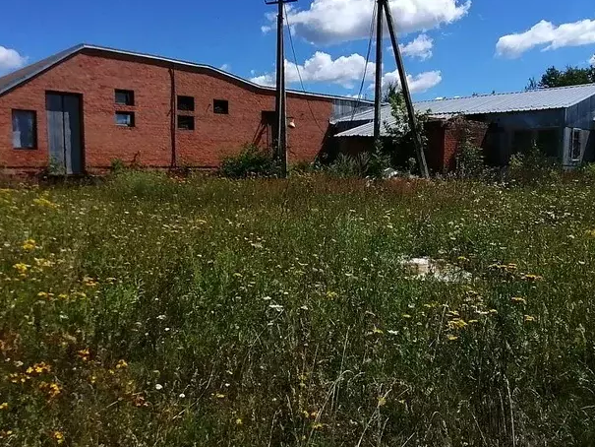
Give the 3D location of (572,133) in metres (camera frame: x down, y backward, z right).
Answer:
(-4.03, -22.88, 12.18)

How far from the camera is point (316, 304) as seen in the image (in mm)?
3917

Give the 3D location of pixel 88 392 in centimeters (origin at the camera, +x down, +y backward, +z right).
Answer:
(94, -289, -118)

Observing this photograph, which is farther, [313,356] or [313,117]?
[313,117]

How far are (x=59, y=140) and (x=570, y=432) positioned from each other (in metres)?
19.9

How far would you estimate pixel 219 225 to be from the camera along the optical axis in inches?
278

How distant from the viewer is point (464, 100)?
92.7ft

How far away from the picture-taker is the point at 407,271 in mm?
5126

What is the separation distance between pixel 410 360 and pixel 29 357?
236cm

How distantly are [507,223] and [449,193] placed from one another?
136 inches

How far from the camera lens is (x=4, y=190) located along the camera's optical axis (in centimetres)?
1111

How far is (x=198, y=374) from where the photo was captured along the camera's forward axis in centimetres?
322

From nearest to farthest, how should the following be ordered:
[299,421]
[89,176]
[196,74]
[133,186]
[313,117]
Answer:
[299,421] < [133,186] < [89,176] < [196,74] < [313,117]

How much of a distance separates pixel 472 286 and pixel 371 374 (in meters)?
1.76

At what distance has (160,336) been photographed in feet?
11.9

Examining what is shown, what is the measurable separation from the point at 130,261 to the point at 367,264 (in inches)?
94.1

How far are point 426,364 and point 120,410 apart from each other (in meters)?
1.78

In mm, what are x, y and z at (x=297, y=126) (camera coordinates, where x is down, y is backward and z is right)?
(-5027, -26193, -15)

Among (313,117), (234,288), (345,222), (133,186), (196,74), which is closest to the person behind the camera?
(234,288)

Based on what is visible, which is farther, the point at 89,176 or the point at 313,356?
the point at 89,176

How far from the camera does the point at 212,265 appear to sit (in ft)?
16.2

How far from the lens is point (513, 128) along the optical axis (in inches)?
915

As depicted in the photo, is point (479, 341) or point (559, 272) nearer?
point (479, 341)
